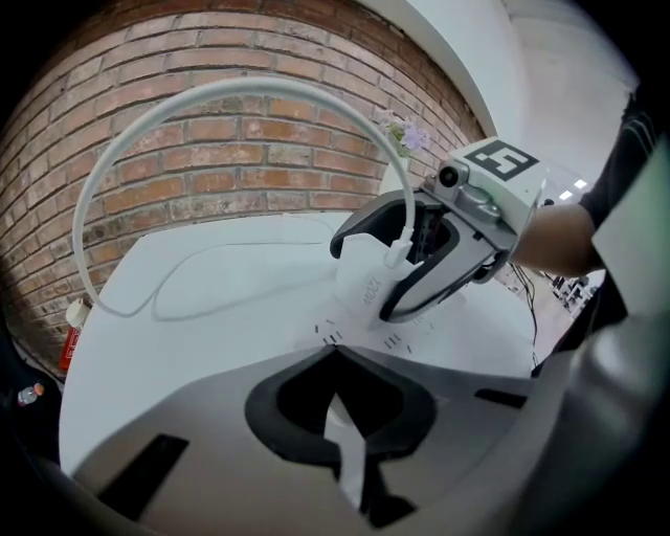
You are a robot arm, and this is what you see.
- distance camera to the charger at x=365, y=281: 116 mm.
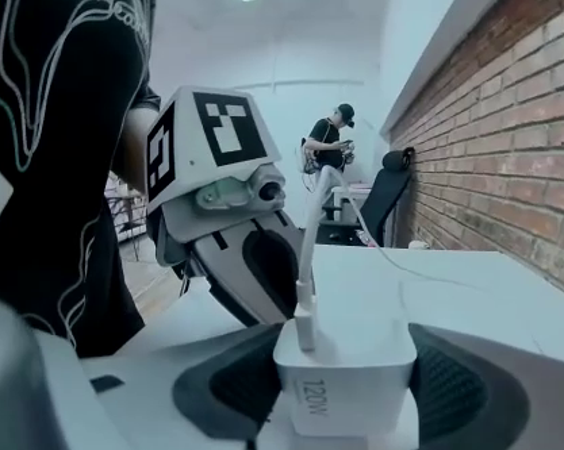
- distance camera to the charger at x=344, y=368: 63 mm.
